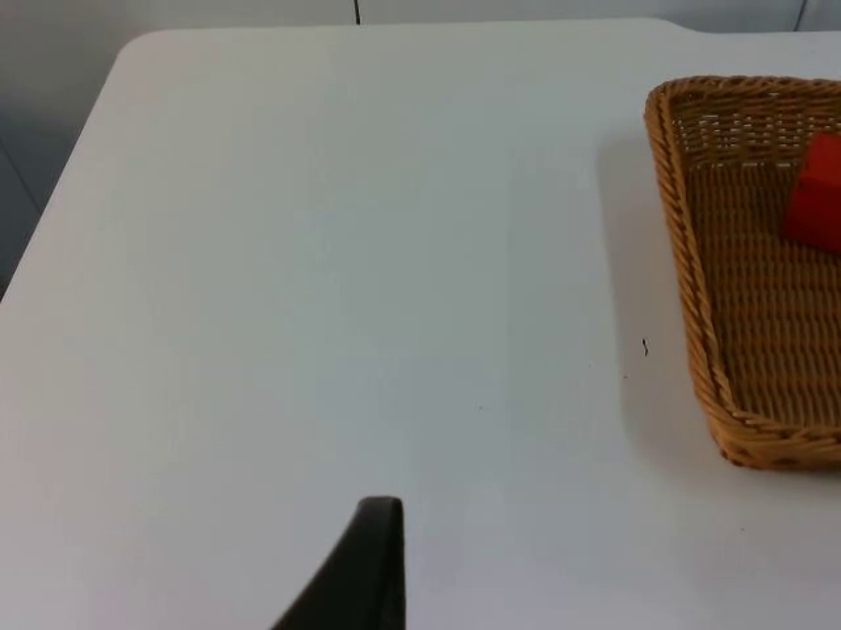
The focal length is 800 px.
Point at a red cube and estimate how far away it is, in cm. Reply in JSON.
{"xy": [812, 219], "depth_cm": 51.2}
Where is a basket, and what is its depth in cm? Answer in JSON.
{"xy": [728, 137], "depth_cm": 58.4}
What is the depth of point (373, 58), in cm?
73.1
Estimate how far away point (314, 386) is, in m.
0.499
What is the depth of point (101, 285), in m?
0.565
